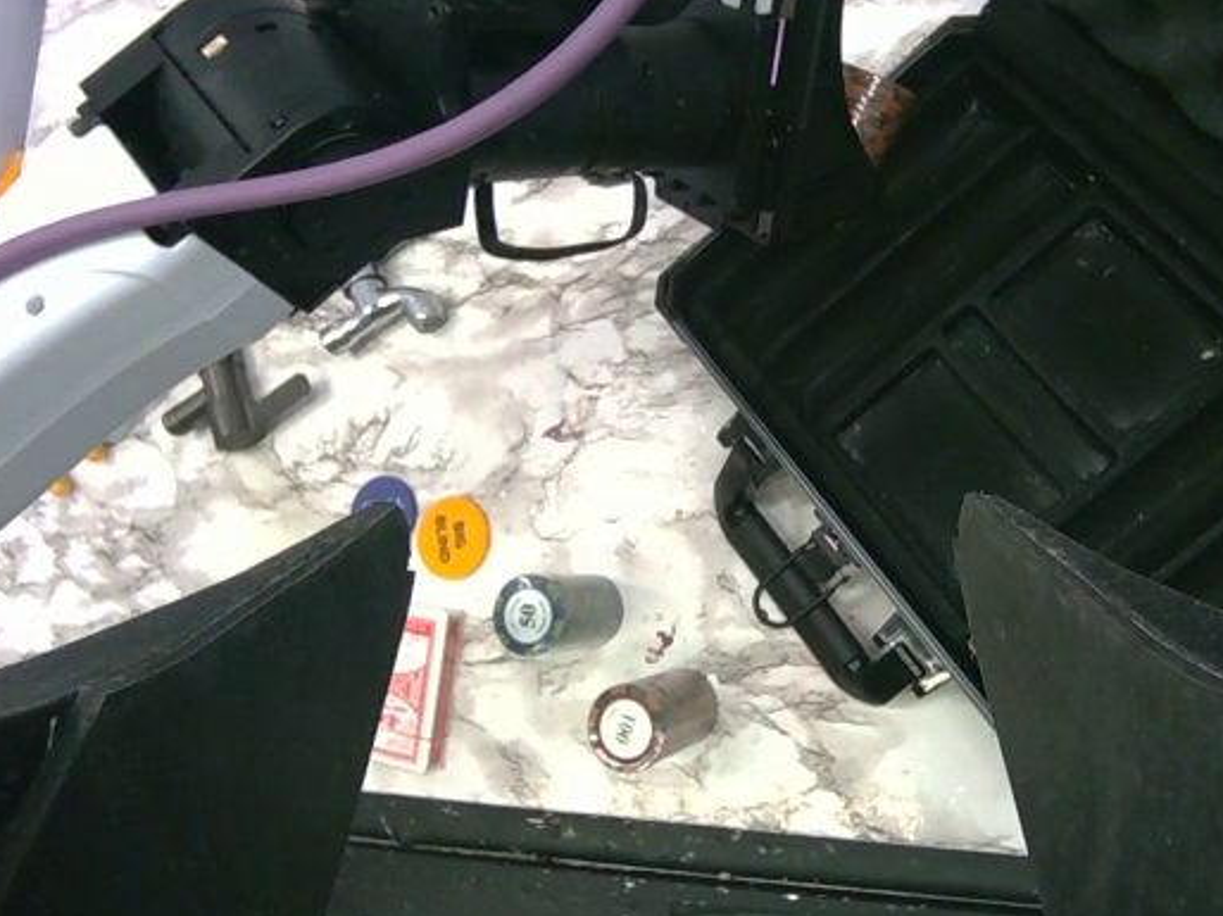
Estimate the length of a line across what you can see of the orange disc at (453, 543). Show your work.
Physical size ≈ 4.8 cm
Opposite edges: (453, 498), (453, 579)
Apparent size = 579 − 498 = 81 px
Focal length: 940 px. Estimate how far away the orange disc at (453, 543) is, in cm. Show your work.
Depth = focal length × physical size ÷ apparent size = 940 × 4.8 ÷ 81 = 55.7 cm
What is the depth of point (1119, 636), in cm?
8.9
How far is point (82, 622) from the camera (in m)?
0.651
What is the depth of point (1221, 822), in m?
0.071
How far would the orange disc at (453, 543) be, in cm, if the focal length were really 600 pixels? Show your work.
Depth = focal length × physical size ÷ apparent size = 600 × 4.8 ÷ 81 = 35.6 cm
